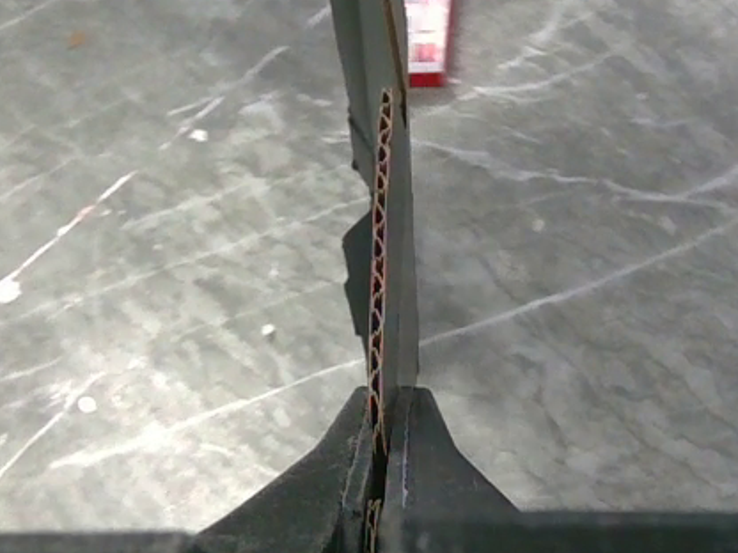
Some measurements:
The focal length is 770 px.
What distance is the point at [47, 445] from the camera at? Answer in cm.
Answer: Depth: 37.1cm.
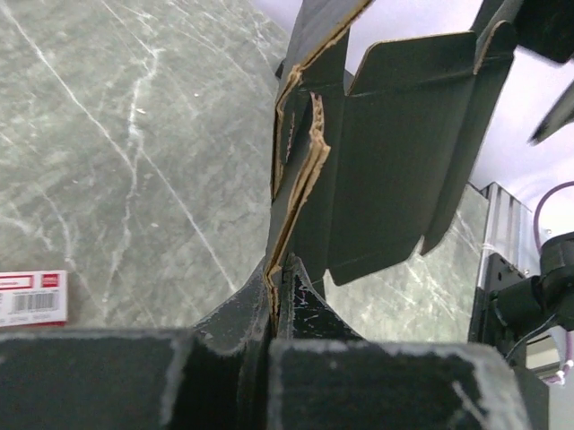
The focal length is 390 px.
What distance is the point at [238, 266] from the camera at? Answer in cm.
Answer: Depth: 36.5cm.
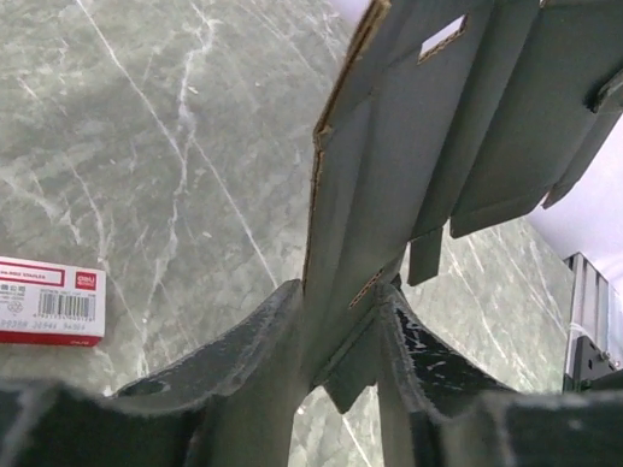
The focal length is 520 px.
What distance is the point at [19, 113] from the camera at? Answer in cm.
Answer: Depth: 32.9cm.
